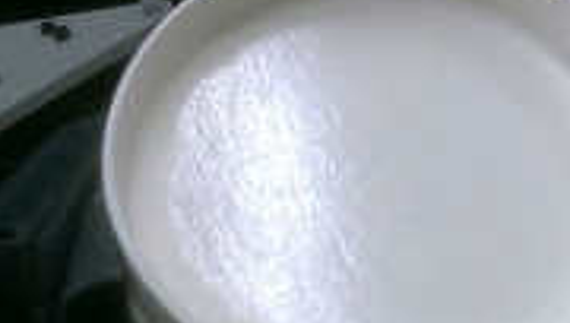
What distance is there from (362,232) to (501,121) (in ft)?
0.075

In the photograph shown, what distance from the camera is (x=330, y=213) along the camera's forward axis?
0.076m

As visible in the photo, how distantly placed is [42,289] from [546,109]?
0.060 m

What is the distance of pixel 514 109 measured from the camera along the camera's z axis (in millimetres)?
83

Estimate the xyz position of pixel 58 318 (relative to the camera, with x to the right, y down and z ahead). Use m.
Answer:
(-0.022, 0.015, 0.069)

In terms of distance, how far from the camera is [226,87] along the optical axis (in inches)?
3.29

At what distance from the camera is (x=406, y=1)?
89 millimetres

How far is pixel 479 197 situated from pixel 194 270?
32mm

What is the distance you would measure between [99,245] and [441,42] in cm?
4.8

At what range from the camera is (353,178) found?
7.9 cm

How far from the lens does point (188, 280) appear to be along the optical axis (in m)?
0.071

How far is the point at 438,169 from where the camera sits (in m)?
0.079

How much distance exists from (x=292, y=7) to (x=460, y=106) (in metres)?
0.025

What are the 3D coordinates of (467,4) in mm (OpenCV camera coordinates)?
(24, -21, 88)

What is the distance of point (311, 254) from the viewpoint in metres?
0.074

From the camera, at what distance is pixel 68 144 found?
8.5 cm

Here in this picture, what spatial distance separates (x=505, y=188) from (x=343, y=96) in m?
0.022

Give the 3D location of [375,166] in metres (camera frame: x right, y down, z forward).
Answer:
(0.010, 0.000, 0.080)
